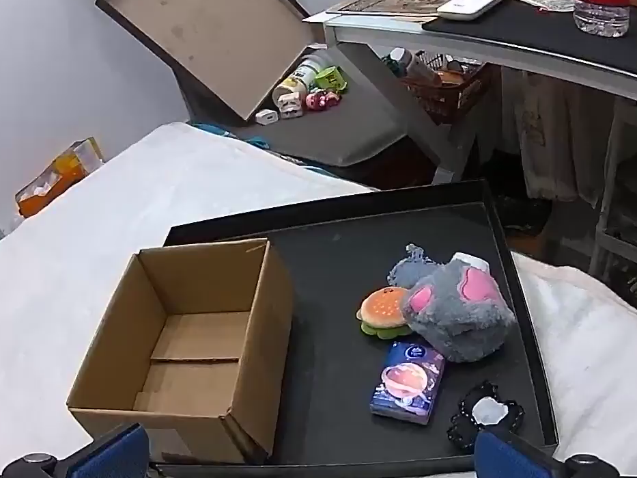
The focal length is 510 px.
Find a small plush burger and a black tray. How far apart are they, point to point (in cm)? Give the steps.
Small plush burger: pixel (381, 311), depth: about 47.3 cm
Black tray: pixel (339, 249), depth: about 58.7 cm
Gap in the image plane: about 7.7 cm
Depth gap = 58.7 - 47.3 = 11.4 cm
Total distance = sqrt(gap in the image plane^2 + depth gap^2) = sqrt(7.7^2 + 11.4^2) = 13.8 cm
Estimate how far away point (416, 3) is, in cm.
54.7
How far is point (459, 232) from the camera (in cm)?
56.1
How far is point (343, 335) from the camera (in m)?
0.50
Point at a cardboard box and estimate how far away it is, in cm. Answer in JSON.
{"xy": [188, 348], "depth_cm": 52.0}
